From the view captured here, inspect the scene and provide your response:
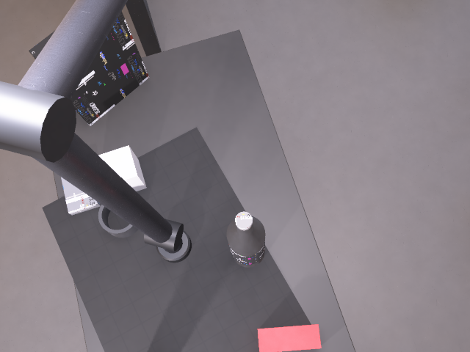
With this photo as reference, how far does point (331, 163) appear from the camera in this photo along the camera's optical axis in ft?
6.858

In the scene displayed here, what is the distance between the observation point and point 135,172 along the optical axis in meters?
1.126

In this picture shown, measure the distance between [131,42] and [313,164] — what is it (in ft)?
3.696

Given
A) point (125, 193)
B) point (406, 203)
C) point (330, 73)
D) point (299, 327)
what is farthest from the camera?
point (330, 73)

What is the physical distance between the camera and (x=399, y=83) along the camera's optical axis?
219.5 centimetres

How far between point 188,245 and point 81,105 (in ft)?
1.378

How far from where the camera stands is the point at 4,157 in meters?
2.178

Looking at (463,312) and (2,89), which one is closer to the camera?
(2,89)

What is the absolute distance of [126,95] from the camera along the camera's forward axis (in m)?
1.298

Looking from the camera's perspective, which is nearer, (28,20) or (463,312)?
(463,312)

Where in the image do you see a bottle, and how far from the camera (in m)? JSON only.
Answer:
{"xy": [247, 240], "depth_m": 0.930}

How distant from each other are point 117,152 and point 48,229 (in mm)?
1081

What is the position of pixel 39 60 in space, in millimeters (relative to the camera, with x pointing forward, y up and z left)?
(464, 108, 182)

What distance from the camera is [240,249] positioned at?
3.139 ft

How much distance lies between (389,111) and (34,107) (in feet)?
6.367

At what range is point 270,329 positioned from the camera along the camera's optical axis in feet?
3.379

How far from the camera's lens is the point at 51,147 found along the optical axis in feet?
1.426

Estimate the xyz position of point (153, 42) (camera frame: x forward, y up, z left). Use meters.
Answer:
(2.142, 0.572, 0.352)
